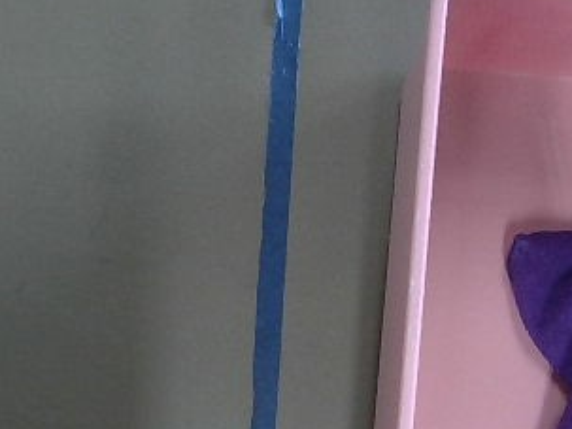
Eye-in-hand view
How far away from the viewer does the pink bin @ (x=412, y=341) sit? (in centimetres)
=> 23 cm
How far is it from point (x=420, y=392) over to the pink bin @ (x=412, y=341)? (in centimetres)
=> 11 cm
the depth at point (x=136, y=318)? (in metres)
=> 0.33 m
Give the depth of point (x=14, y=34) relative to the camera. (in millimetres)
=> 326 mm
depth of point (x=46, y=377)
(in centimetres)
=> 33 cm
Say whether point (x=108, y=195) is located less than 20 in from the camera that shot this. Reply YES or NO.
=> YES
